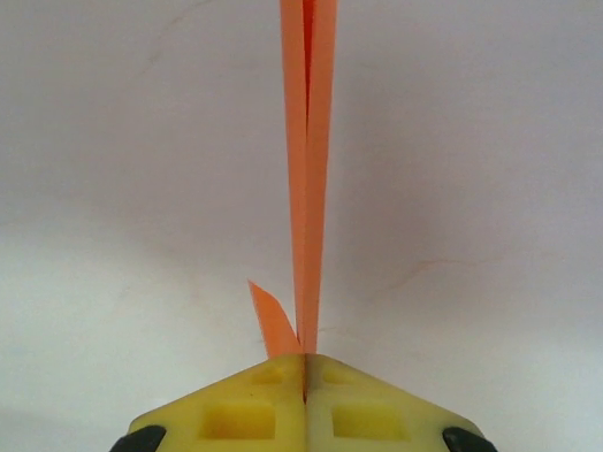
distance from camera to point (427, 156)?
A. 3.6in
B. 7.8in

B. 7.8in

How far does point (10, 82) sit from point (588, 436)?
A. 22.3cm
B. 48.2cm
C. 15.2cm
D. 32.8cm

D. 32.8cm

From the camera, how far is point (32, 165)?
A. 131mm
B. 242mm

B. 242mm

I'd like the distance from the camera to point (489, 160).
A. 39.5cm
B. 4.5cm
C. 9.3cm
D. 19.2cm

D. 19.2cm

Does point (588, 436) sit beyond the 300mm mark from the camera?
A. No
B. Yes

A. No

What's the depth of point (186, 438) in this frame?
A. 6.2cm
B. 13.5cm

A. 6.2cm

